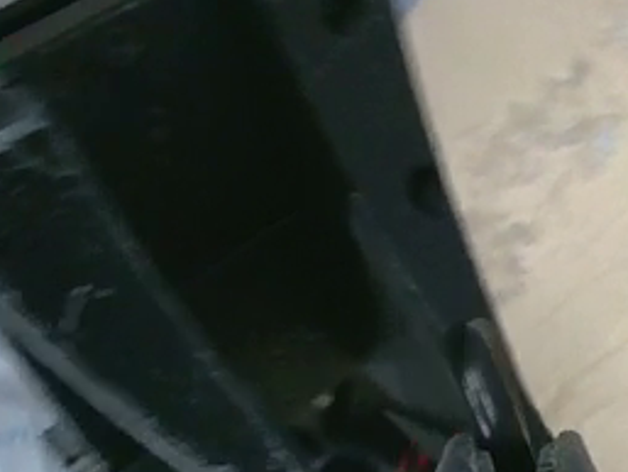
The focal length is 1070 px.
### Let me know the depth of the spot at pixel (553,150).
about 23.7 inches

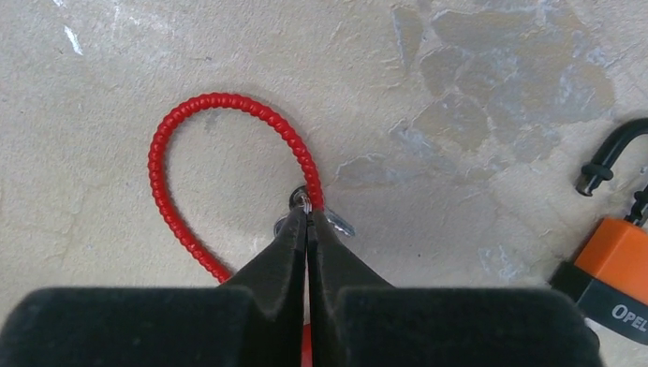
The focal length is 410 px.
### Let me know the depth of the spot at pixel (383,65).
about 5.9 inches

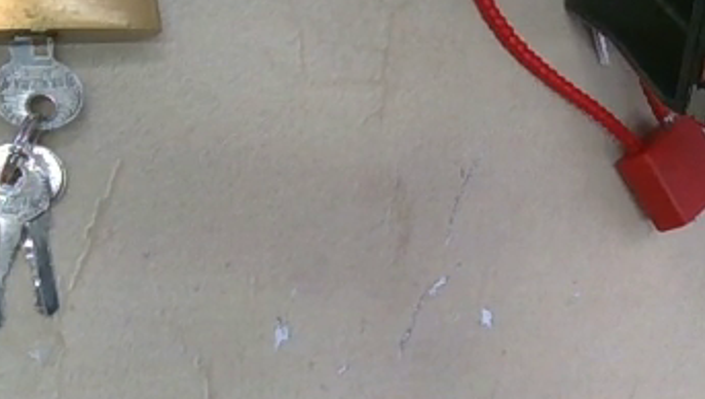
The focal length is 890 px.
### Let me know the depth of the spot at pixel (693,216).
about 11.9 inches

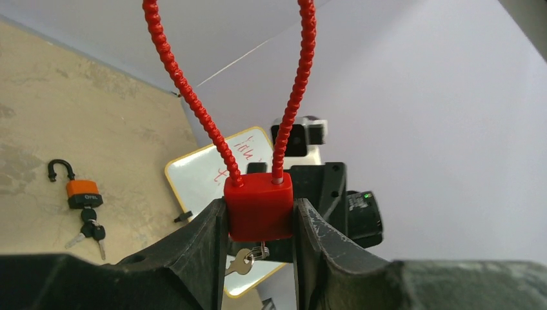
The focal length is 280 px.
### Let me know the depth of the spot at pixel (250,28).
about 31.9 inches

